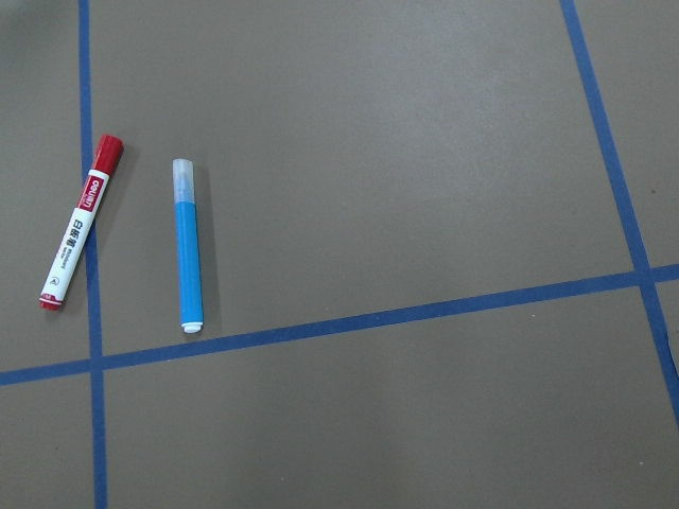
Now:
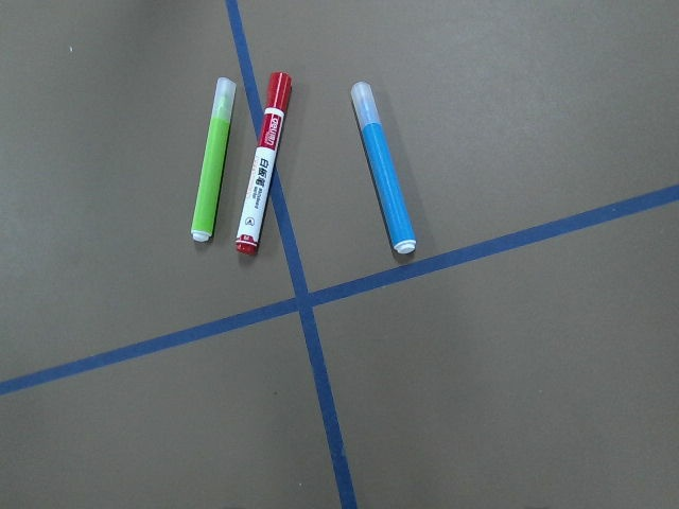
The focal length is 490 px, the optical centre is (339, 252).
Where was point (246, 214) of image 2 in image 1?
[52, 273]
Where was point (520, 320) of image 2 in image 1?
[280, 410]
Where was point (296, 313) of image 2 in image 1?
[87, 374]
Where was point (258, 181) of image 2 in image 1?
[68, 242]
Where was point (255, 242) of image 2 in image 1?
[58, 301]
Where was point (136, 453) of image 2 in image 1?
out of view
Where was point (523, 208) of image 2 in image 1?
[304, 304]
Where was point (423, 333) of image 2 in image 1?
[196, 410]
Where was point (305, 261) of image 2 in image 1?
[104, 324]
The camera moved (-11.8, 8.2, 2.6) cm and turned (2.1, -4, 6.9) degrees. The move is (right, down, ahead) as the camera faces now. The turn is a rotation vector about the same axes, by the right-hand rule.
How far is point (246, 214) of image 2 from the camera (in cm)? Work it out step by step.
In image 1: (52, 273)
Lens distortion: small
Corrected for the turn = (52, 273) rotated by (-2.1, 4, -6.9) degrees = (101, 321)
Parallax in x = 101 - 246 = -145 px
Pixels from centre = 101 - 339 = -238 px
Depth = (focal length × move right - pixels from centre × move ahead) / parallax = (490 × (-11.8) - (-238) × 2.6) / (-145) = (-5782 - (-618.8)) / (-145) = -5163.2 / (-145) = 35.6 cm
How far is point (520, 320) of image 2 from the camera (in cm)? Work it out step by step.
In image 1: (280, 410)
Lens distortion: small
Corrected for the turn = (280, 410) rotated by (-2.1, 4, -6.9) degrees = (334, 433)
Parallax in x = 334 - 520 = -186 px
Pixels from centre = 334 - 339 = -5 px
Depth = (focal length × move right - pixels from centre × move ahead) / parallax = (490 × (-11.8) - (-5) × 2.6) / (-186) = (-5782 - (-13)) / (-186) = -5769 / (-186) = 31.0 cm
